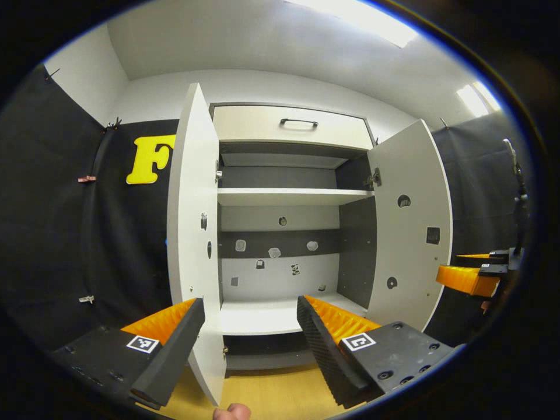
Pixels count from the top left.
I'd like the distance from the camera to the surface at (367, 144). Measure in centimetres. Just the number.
55.2
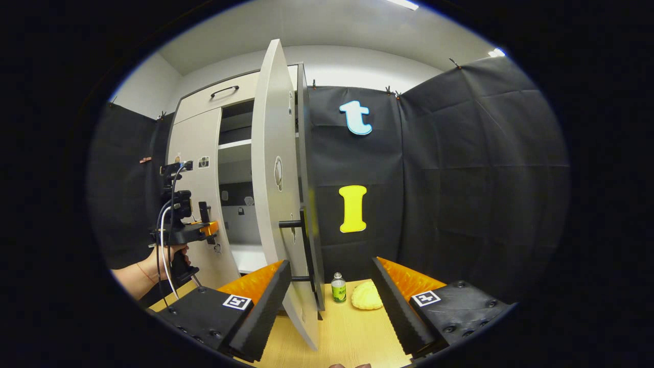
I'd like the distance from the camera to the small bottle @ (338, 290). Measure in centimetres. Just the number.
47.6
